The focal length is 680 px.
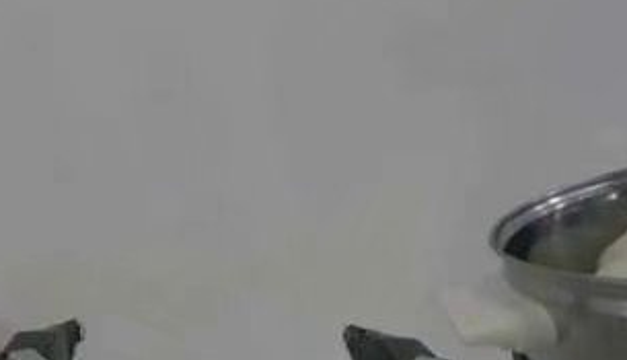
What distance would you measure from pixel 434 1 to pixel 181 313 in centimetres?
40.9

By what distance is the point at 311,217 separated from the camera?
2.328 feet

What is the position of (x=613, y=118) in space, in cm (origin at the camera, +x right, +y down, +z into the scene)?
(28.7, -6.0, 72.1)

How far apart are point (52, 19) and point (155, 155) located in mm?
180

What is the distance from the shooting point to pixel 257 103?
695 mm

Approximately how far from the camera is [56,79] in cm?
67.6

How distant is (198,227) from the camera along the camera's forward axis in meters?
0.701

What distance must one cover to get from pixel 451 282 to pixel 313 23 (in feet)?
0.978

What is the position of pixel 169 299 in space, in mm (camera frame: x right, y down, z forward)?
(-153, 127, 705)

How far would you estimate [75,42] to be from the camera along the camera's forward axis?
2.214 feet

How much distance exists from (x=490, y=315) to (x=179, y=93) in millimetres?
412

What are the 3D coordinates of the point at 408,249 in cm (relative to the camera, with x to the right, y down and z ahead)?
(9.2, 7.1, 72.0)

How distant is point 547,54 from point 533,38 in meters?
0.021

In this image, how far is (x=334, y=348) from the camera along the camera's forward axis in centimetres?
72.4

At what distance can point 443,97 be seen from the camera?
2.323 feet

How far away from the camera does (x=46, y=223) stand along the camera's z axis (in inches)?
27.03

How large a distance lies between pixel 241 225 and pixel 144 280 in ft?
0.390

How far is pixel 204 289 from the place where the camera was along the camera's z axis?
2.320 ft
